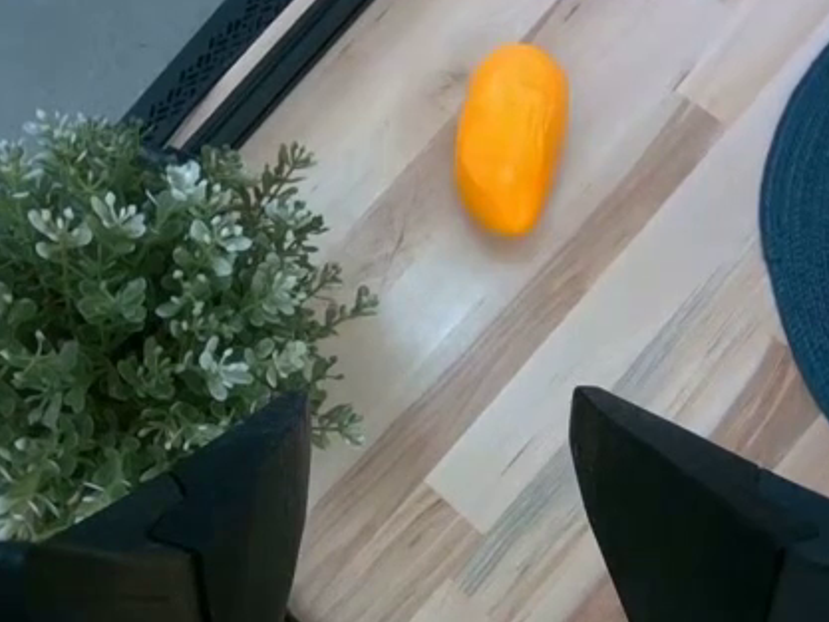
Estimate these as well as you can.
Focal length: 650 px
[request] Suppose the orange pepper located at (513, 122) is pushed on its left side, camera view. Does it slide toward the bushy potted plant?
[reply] no
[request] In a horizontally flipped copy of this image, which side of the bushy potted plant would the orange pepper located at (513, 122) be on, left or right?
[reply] left
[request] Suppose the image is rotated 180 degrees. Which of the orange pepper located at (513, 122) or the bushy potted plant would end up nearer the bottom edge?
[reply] the orange pepper
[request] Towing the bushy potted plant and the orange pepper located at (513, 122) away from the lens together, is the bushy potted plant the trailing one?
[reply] yes
